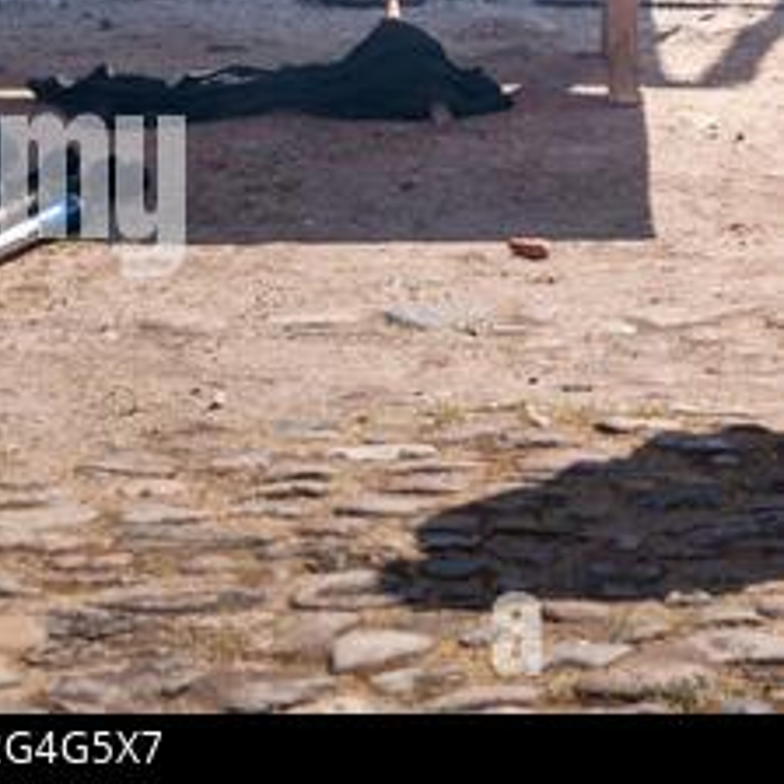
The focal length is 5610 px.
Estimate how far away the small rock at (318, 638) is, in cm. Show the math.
Opposite edges: (267, 650), (357, 616)
True size ≈ 15.6 cm
Size in pixels = sqrt((357 - 267)^2 + (650 - 616)^2) = 96 px
Depth = focal length * true size / size in pixels = 5610 * 15.6 / 96 = 911.6 cm
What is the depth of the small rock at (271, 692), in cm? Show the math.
Opposite edges: (191, 691), (332, 691)
True size ≈ 21.8 cm
Size in pixels = 332 - 191 = 141 px
Depth = focal length * true size / size in pixels = 5610 * 21.8 / 141 = 867.4 cm
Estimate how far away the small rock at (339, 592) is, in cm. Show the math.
Opposite edges: (291, 603), (395, 589)
True size ≈ 17.7 cm
Size in pixels = sqrt((395 - 291)^2 + (603 - 589)^2) = 105 px
Depth = focal length * true size / size in pixels = 5610 * 17.7 / 105 = 945.7 cm
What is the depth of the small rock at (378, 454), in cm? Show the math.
Opposite edges: (332, 454), (437, 453)
True size ≈ 19.7 cm
Size in pixels = sqrt((437 - 332)^2 + (454 - 453)^2) = 105 px
Depth = focal length * true size / size in pixels = 5610 * 19.7 / 105 = 1052.5 cm
